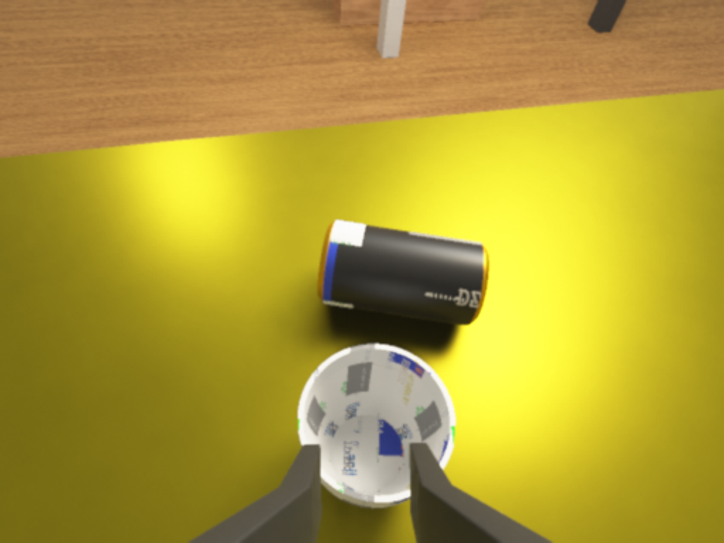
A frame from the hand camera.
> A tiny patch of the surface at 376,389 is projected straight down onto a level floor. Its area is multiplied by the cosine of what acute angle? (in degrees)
74 deg
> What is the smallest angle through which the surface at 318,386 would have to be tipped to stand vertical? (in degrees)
6 deg
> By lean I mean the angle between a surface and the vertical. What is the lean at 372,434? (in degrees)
90 deg
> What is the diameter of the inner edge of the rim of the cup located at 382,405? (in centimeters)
8 cm
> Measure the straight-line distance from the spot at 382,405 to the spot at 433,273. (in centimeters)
10 cm
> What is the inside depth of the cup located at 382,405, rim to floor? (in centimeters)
7 cm
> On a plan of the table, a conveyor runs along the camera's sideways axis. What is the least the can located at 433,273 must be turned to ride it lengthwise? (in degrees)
8 deg
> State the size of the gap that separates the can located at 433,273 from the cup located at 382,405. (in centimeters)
6 cm
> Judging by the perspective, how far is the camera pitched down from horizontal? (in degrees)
52 deg
